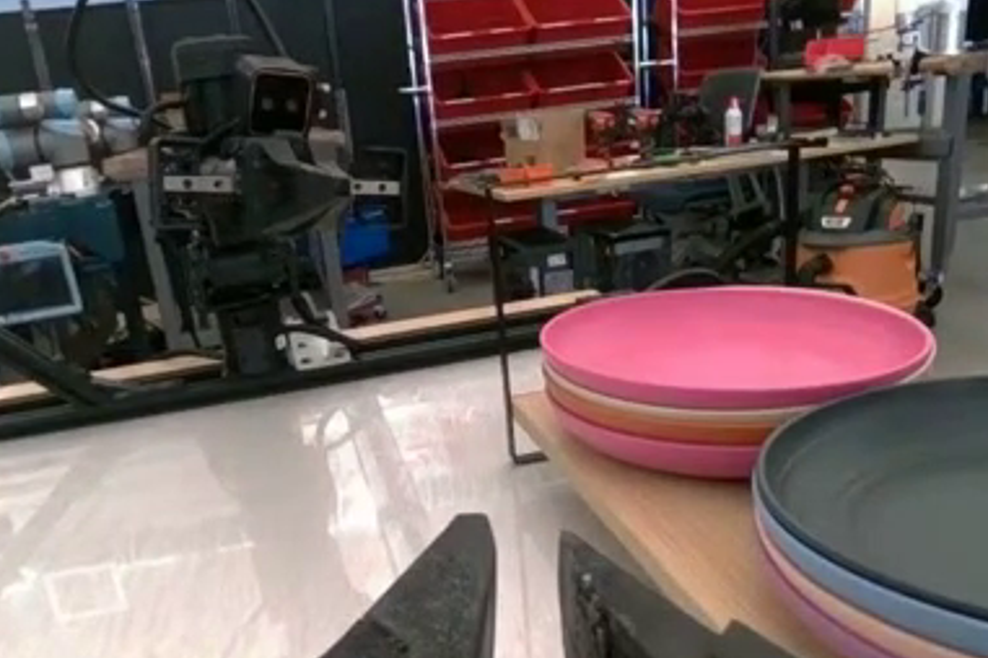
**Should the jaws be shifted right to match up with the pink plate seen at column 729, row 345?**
yes

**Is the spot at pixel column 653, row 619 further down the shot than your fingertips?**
Yes.

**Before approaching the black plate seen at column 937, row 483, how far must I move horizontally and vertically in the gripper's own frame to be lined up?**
In gripper coordinates, pointing the fingers straight at the black plate seen at column 937, row 483 calls for a shift of 18.7 centimetres right and 8.9 centimetres down.

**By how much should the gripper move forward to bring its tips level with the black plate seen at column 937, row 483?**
19.8 centimetres from the fingertips.

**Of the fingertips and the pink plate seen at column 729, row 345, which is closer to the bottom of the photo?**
The fingertips are nearer the bottom of the photo than the pink plate seen at column 729, row 345.

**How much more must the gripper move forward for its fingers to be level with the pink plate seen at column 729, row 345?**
Roughly 36.9 centimetres ahead of the tips.

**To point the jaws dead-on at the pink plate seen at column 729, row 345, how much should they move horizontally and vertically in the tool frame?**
To line the gripper up with the pink plate seen at column 729, row 345 in its own frame, it should move 16.2 centimetres right and 8.4 centimetres down.

